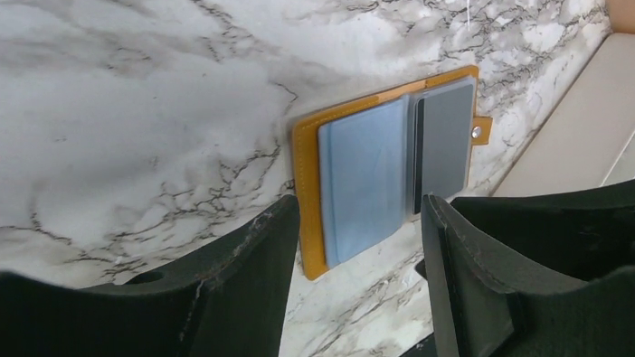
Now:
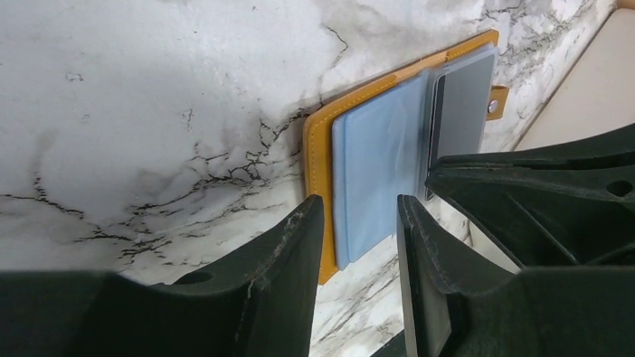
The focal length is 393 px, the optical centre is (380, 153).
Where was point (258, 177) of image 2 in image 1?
[222, 209]
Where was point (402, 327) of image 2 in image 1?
[400, 350]
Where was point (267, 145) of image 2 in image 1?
[228, 182]
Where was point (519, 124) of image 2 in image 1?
[508, 151]
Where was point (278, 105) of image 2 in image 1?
[235, 148]
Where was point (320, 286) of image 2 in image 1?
[298, 307]
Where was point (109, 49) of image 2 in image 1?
[86, 116]
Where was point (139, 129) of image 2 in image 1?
[113, 174]
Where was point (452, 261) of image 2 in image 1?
on the gripper
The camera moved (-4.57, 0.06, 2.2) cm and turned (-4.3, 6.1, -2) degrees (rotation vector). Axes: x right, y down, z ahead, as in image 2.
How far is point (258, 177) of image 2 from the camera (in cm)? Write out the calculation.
In image 1: (222, 209)
Lens distortion: small
Without the rotation = (222, 209) rotated by (4.3, -6.1, 2) degrees = (171, 175)
Parallax in x = 171 - 258 = -87 px
Pixels from centre = 171 - 380 = -209 px
Depth = (focal length * move right - pixels from centre * move ahead) / parallax = (393 * (-4.57) - (-209) * 2.2) / (-87) = (-1796.01 - (-459.8)) / (-87) = -1336.21 / (-87) = 15.4 cm
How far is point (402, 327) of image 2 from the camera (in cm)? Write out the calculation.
In image 1: (400, 350)
Lens distortion: small
Without the rotation = (400, 350) rotated by (4.3, -6.1, 2) degrees = (352, 314)
Parallax in x = 352 - 402 = -50 px
Pixels from centre = 352 - 380 = -28 px
Depth = (focal length * move right - pixels from centre * move ahead) / parallax = (393 * (-4.57) - (-28) * 2.2) / (-50) = (-1796.01 - (-61.6)) / (-50) = -1734.41 / (-50) = 34.7 cm
